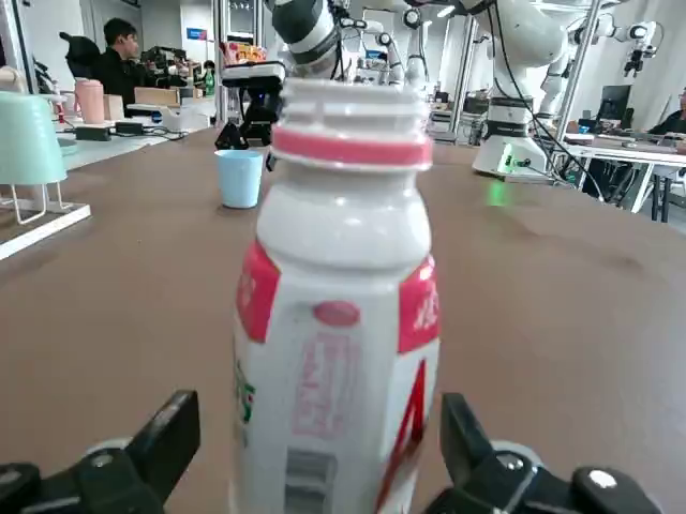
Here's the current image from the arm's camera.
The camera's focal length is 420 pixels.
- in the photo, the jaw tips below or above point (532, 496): Above.
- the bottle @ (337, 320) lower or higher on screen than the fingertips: Higher.
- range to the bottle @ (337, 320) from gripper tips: 0.071 m.
